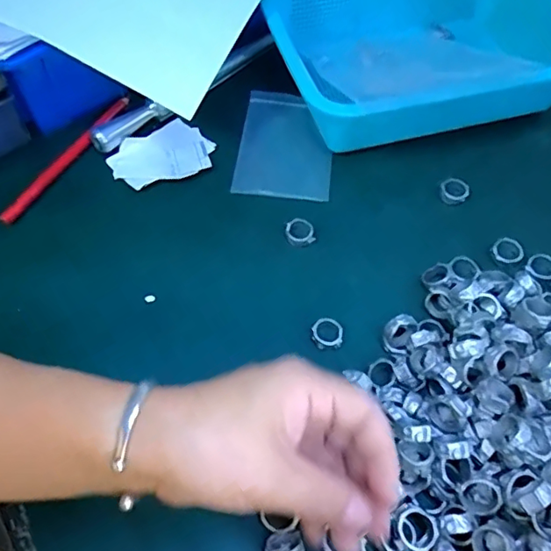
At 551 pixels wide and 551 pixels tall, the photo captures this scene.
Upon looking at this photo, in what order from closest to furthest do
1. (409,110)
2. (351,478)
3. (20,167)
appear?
(351,478) < (409,110) < (20,167)

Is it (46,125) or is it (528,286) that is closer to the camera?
(528,286)

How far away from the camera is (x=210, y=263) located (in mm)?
411

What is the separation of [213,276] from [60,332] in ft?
0.401

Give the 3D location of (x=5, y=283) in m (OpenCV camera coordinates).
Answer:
(-0.199, 0.006, 0.402)

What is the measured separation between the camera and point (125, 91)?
1.599 ft

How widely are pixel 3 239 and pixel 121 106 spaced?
158 millimetres

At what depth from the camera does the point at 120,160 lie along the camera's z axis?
1.502 feet

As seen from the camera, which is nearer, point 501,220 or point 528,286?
point 528,286

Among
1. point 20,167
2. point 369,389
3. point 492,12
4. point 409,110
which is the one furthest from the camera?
point 492,12

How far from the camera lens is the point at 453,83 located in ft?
1.366

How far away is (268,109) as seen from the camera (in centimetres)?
49.2

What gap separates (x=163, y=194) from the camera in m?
0.442

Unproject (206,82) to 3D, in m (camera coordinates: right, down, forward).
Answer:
(-0.051, -0.143, 0.405)

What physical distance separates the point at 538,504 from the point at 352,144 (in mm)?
293

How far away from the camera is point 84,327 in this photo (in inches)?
15.78

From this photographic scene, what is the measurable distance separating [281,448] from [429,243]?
24.7cm

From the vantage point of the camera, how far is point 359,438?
244 mm

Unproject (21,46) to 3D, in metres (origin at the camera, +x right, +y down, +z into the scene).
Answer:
(-0.188, -0.169, 0.403)

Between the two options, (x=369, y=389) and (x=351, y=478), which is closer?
(x=351, y=478)

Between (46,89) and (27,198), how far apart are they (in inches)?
3.62

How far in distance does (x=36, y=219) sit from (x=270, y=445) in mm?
301

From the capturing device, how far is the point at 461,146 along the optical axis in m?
0.468
